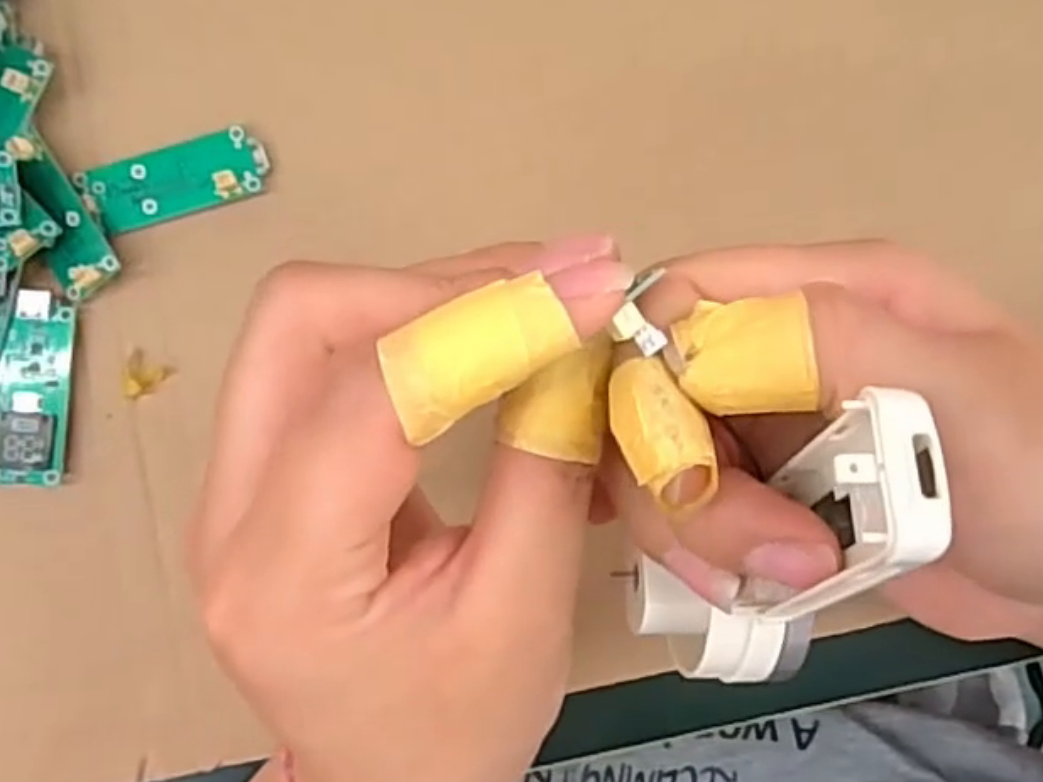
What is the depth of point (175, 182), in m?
0.26
